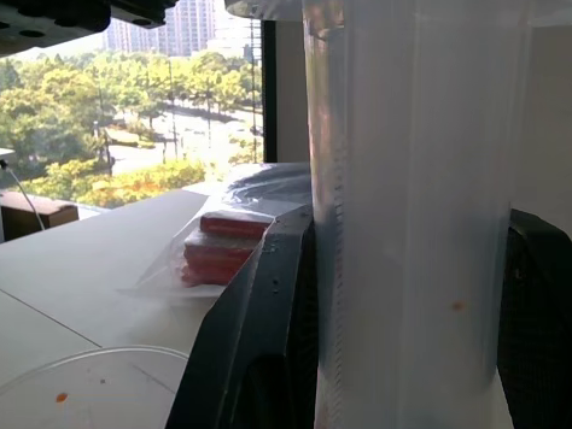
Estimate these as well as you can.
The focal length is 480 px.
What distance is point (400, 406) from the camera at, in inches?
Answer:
That's 3.2 inches.
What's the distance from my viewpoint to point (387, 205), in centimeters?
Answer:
Roughly 7.2 centimeters from the viewpoint.
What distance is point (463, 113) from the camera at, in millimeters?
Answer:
Depth: 67 millimeters.
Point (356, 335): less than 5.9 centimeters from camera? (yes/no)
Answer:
No
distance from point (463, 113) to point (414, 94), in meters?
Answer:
About 0.008 meters, straight-line.
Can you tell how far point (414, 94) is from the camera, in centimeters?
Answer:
Estimated at 6.7 centimeters.
